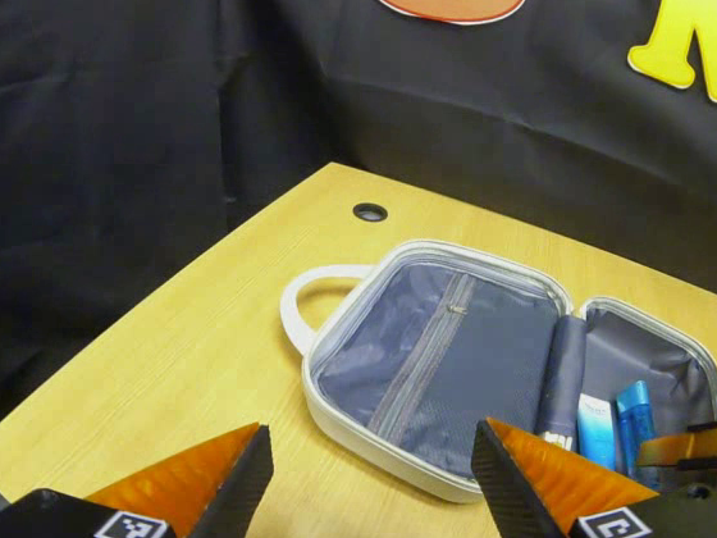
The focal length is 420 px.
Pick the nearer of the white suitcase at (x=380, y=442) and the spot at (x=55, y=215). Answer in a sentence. Looking at the white suitcase at (x=380, y=442) and the spot at (x=55, y=215), what sits nearer the lens is the white suitcase at (x=380, y=442).
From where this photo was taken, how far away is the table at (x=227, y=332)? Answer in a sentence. The distance from the camera to the table at (x=227, y=332) is 35.3cm.
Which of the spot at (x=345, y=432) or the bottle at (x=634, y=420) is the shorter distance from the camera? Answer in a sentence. In the comparison between the spot at (x=345, y=432) and the bottle at (x=634, y=420), the closer to the camera is the spot at (x=345, y=432).
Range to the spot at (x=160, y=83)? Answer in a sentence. The photo places the spot at (x=160, y=83) at a depth of 52.2cm.
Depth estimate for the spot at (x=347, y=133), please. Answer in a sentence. Measured from the camera, the spot at (x=347, y=133) is 63.5cm away.
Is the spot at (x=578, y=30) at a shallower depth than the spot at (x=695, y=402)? Nope.
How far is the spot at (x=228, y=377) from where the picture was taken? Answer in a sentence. The distance from the camera to the spot at (x=228, y=377) is 31.6cm.
